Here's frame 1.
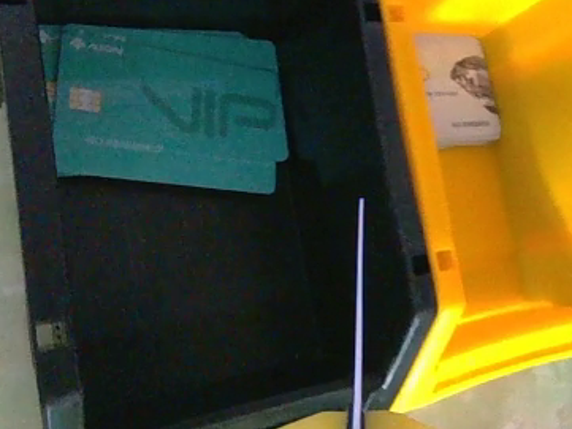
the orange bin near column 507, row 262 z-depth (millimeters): 310
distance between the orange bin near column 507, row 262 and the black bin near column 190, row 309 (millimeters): 164
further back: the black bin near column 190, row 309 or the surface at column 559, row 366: surface at column 559, row 366
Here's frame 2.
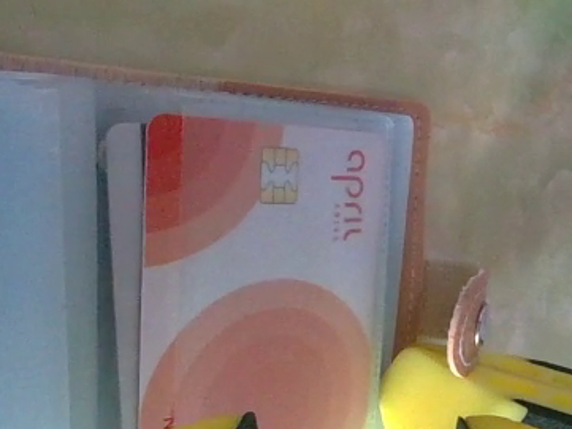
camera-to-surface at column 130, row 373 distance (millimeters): 114
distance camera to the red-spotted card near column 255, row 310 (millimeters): 126
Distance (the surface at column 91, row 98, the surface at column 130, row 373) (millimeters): 48
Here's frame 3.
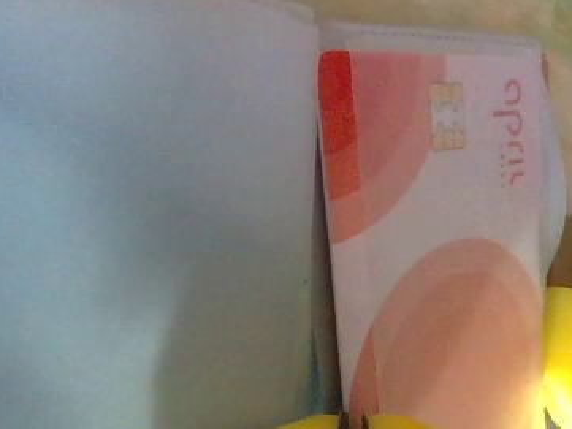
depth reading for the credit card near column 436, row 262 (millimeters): 100
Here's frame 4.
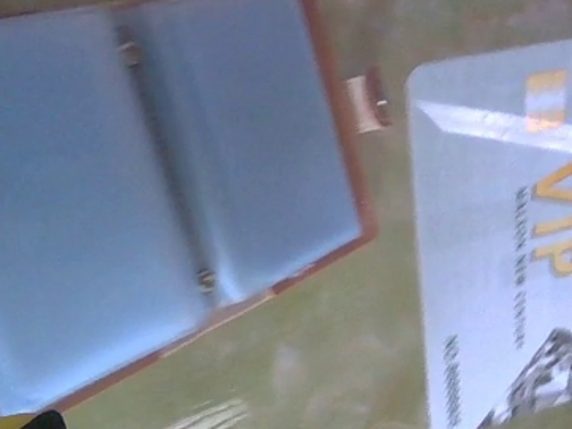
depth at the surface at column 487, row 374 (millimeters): 130
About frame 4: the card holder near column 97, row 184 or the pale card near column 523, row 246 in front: pale card
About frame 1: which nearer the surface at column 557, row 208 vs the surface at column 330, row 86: surface at column 330, row 86
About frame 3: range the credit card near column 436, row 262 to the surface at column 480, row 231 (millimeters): 12
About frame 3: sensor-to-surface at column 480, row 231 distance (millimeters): 106
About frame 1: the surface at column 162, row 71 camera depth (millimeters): 248
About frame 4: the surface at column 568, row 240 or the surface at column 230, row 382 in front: surface at column 568, row 240
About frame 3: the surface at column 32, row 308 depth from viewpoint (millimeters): 68
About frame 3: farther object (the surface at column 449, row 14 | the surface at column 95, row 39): surface at column 449, row 14
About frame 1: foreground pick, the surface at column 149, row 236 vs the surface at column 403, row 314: surface at column 403, row 314
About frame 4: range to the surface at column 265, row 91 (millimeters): 212
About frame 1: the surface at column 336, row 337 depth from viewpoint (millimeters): 247
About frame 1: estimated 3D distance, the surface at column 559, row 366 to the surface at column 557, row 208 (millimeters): 93
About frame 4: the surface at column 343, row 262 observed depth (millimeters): 244
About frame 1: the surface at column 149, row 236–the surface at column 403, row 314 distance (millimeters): 102
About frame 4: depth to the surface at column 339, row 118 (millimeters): 237
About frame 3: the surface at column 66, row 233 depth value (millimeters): 68
